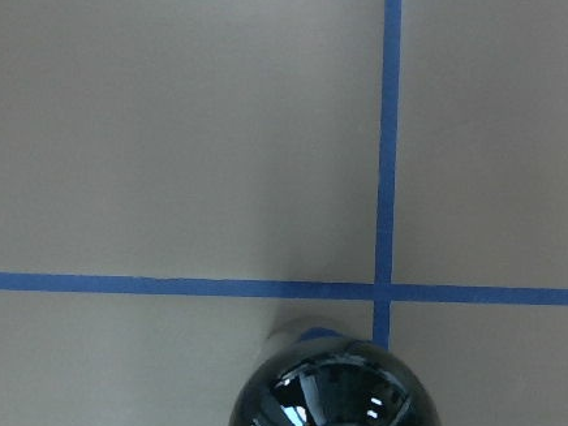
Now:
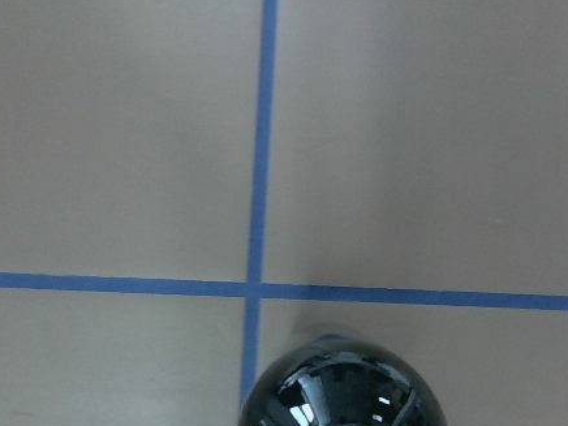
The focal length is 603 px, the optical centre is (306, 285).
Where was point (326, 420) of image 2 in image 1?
moved
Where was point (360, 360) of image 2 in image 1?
moved
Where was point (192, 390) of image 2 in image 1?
hidden
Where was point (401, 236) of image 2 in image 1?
[564, 230]
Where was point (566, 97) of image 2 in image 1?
out of view
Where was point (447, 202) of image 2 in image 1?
out of view
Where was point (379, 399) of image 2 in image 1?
moved
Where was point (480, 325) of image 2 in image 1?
out of view
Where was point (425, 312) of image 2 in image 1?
out of view
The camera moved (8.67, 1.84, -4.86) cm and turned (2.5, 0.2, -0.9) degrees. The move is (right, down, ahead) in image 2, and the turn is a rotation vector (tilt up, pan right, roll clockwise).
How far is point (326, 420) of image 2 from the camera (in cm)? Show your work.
In image 1: it moved, so can't triangulate
Depth by eye ≈ 18.3 cm
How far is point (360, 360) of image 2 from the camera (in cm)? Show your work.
In image 1: it moved, so can't triangulate
Depth by eye ≈ 19.9 cm
